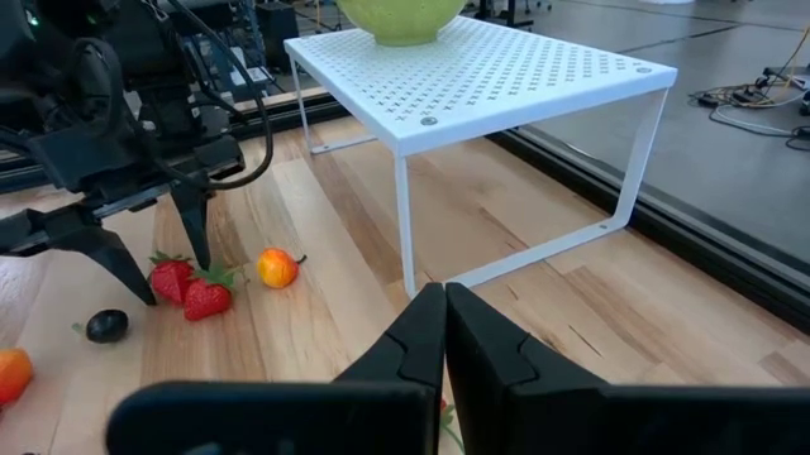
Using clock directions with 12 straight ahead, is the strawberry at (x=206, y=296) nearer 3 o'clock or 9 o'clock for someone in front of the camera facing it?
3 o'clock.
Which half of the photo would you search to find the strawberry at (x=206, y=296), right or left?
Left.
